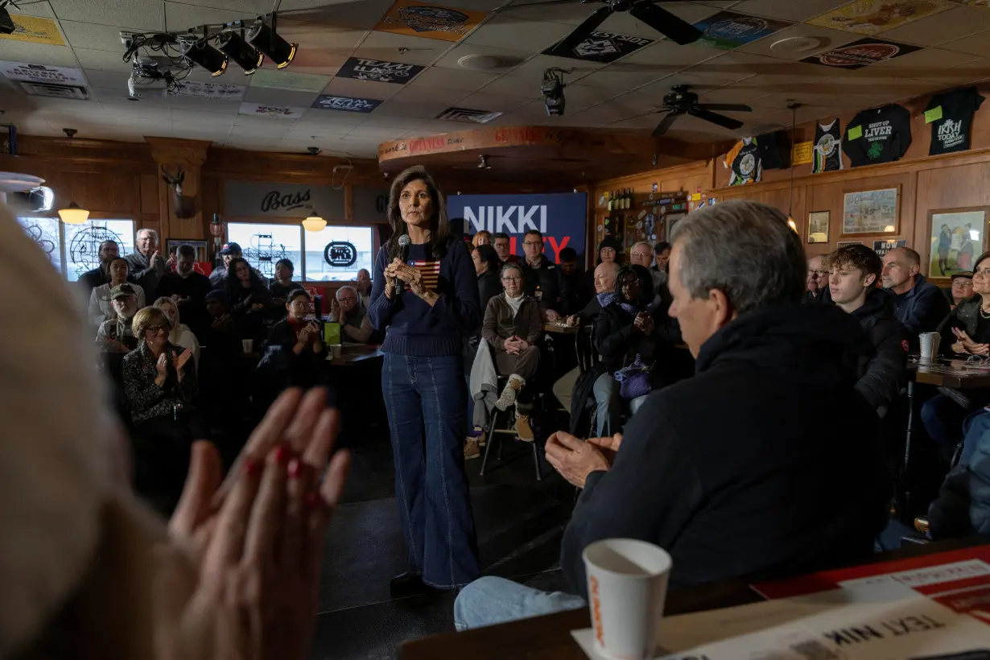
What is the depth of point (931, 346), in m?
3.63
